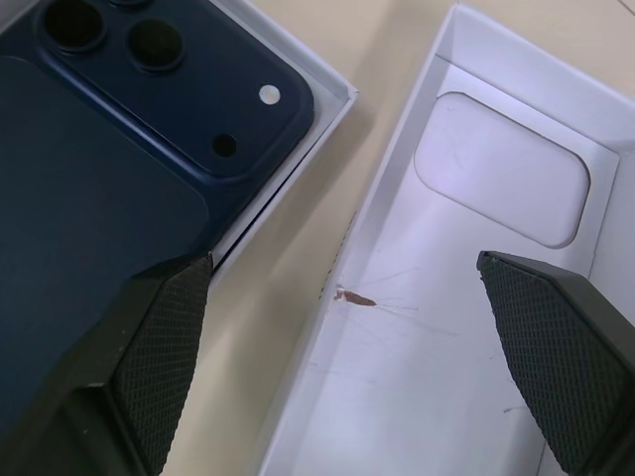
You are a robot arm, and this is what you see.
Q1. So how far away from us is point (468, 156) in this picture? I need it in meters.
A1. ~0.188 m

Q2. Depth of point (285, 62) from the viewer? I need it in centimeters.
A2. ~13.5 cm

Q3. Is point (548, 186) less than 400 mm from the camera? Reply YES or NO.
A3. YES

